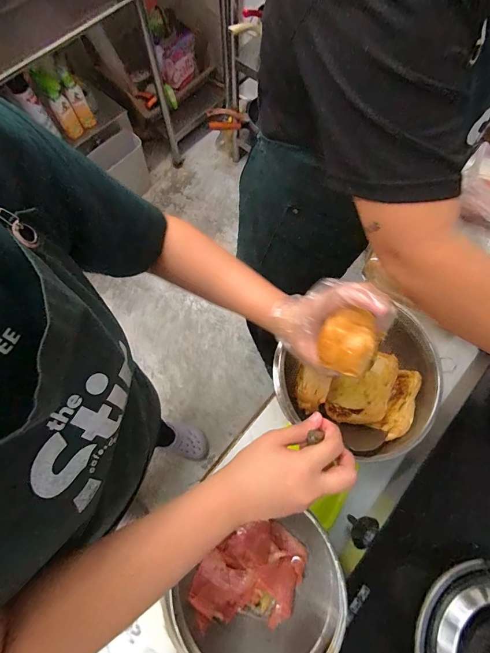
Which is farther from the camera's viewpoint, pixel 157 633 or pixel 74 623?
pixel 157 633

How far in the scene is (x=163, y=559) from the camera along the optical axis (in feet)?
0.908

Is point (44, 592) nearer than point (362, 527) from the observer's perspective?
Yes

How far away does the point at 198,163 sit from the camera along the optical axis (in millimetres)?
1695

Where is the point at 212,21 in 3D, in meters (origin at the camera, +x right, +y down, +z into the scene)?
(-0.139, -1.296, 1.380)

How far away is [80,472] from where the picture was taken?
0.870 feet

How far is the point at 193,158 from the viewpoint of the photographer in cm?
169.7

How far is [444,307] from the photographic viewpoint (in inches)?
13.42

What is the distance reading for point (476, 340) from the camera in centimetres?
35.0

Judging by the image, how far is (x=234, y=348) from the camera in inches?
52.26

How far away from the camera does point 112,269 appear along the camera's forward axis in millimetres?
406

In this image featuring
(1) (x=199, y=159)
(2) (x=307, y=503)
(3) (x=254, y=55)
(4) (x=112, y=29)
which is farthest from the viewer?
(1) (x=199, y=159)

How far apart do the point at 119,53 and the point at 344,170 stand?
1482 millimetres

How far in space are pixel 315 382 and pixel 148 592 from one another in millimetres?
300

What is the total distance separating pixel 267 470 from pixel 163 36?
1.701 metres

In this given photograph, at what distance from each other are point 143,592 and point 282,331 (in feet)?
0.919

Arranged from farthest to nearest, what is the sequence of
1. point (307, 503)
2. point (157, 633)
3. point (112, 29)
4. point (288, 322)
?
point (112, 29)
point (157, 633)
point (288, 322)
point (307, 503)

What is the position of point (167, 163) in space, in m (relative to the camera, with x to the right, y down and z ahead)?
(-0.390, -0.825, 1.638)

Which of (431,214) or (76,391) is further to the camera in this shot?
(431,214)

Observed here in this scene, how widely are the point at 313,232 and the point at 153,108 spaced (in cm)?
133.8

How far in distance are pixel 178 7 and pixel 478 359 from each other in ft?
6.055

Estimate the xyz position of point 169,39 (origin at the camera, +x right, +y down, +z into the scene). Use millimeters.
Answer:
(-310, -1171, 1324)

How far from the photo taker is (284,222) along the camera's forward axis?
1.924 ft
